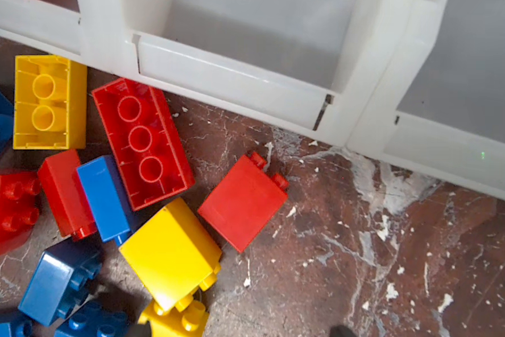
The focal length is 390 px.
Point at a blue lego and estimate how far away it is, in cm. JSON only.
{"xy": [91, 335], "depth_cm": 19.9}
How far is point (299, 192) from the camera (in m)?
0.21
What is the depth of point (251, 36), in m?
0.22
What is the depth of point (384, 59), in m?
0.14
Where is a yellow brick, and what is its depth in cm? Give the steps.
Location: (170, 251)
Edges: (146, 223), (196, 289)
Apparent size = sqrt((196 - 146)^2 + (289 - 223)^2) = 83 px
True size: about 3.9 cm
Depth = focal length * true size / apparent size = 390 * 3.9 / 83 = 18.3 cm
